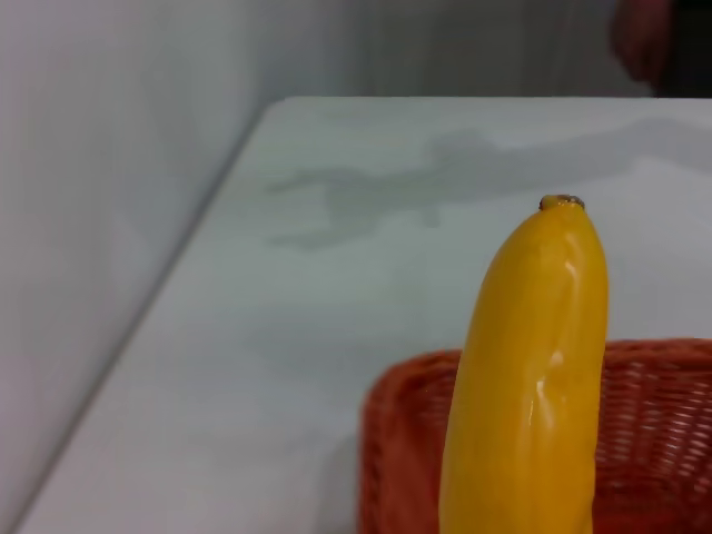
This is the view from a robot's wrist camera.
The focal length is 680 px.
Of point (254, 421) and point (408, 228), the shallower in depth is point (254, 421).
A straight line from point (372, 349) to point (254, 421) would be 9.8 centimetres long.
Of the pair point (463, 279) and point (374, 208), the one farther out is point (374, 208).
